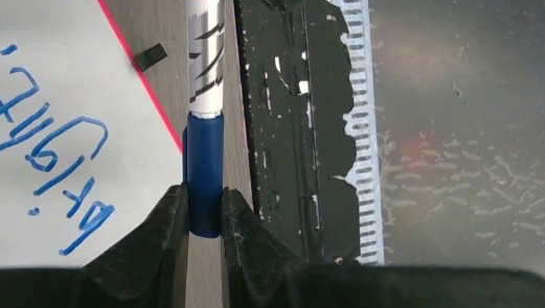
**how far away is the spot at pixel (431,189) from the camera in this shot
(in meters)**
Roughly 0.494 m from the viewpoint.

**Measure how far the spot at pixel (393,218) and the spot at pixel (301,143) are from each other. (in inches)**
Approximately 5.1 in.

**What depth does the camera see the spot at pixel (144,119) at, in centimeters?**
35.0 cm.

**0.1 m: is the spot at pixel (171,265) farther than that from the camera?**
No.

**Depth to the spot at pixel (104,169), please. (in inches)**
Roughly 11.8 in from the viewpoint.

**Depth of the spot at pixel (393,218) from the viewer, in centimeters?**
I'd estimate 48.5 cm.

